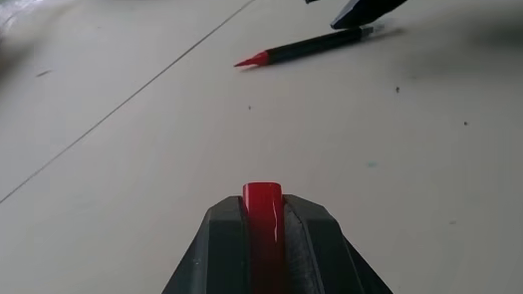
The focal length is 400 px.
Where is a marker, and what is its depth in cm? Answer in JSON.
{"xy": [288, 52], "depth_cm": 30.9}
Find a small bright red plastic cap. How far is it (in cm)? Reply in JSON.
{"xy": [261, 196], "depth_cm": 9.2}
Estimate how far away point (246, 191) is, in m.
0.094
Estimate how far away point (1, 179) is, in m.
0.267
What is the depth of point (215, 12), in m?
0.409
